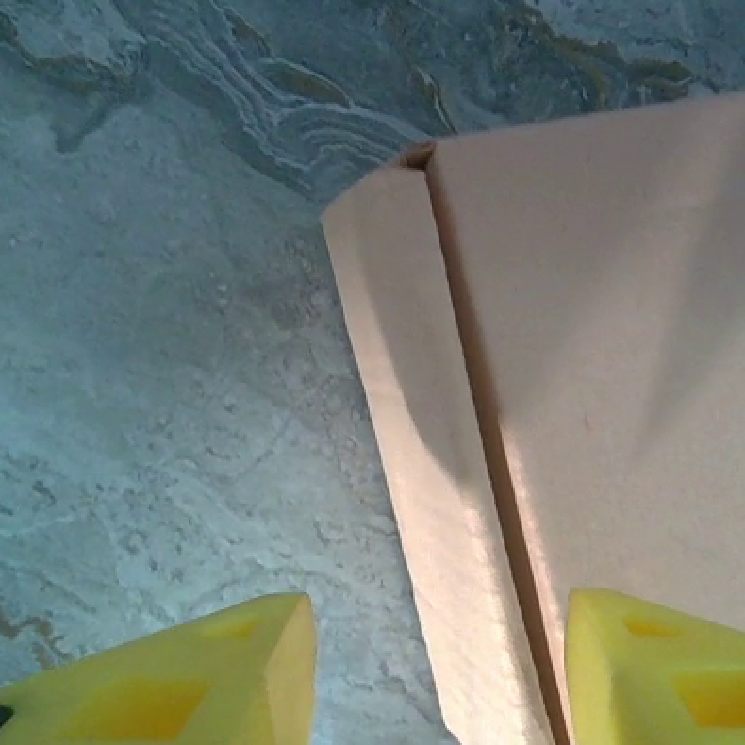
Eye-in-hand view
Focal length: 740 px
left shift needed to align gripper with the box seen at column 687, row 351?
no
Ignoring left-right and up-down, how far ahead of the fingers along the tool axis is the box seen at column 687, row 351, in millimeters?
32 mm
